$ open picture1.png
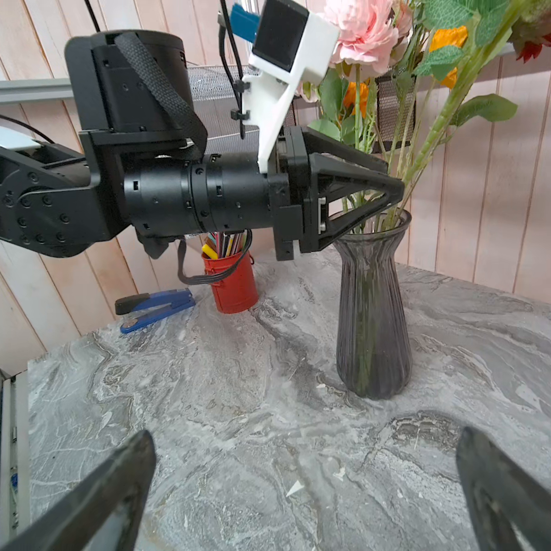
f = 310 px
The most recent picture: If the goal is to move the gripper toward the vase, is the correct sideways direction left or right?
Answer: right
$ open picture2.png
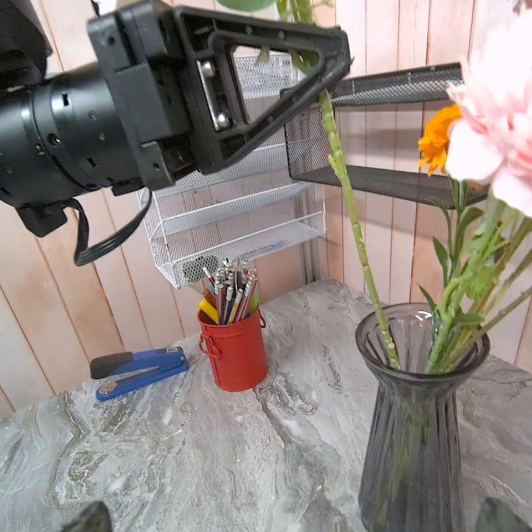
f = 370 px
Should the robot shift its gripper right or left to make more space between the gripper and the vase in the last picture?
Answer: left
